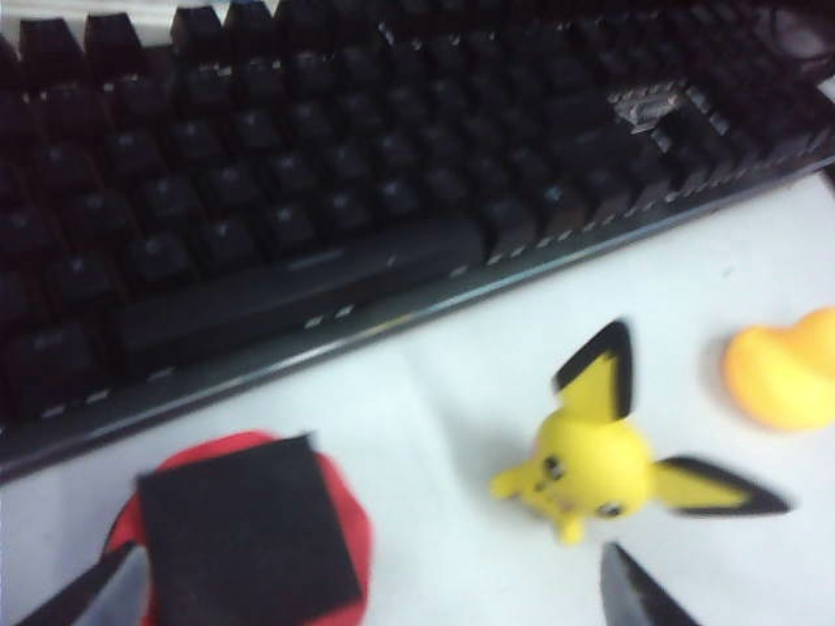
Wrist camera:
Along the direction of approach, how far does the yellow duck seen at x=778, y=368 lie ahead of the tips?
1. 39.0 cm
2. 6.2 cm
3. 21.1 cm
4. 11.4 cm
4
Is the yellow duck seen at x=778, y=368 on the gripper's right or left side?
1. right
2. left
1
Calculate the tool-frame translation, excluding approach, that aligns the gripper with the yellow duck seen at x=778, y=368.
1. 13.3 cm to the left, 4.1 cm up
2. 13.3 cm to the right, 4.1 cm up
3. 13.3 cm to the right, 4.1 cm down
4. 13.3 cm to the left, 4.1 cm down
3
